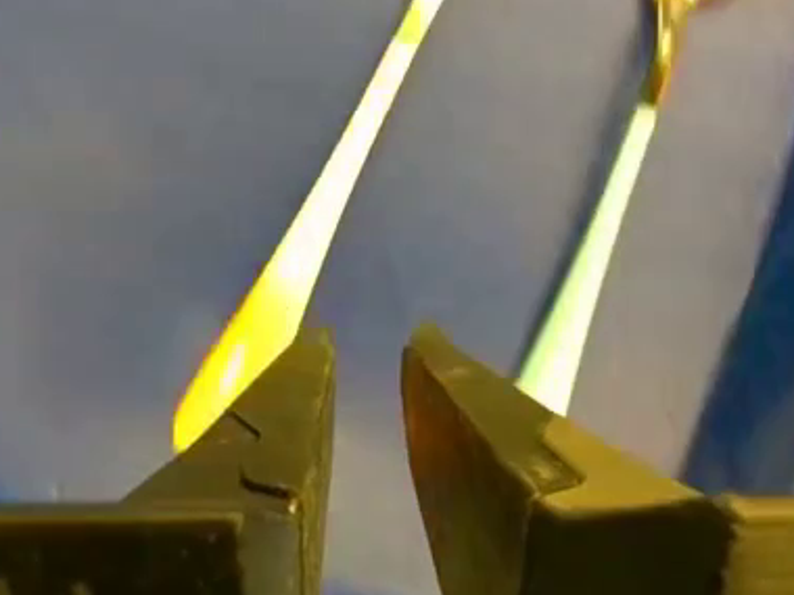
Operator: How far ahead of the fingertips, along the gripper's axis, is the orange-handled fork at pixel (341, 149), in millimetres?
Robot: 73 mm.
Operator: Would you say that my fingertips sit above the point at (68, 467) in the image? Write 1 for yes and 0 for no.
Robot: 1.
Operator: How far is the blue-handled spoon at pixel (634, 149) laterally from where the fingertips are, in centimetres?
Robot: 6.8 cm to the right.
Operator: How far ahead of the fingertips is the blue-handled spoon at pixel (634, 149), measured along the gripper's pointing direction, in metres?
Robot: 0.070 m.
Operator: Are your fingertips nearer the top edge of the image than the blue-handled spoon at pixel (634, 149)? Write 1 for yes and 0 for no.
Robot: 0.
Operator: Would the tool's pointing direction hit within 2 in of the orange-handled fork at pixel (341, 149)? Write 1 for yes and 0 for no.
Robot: 1
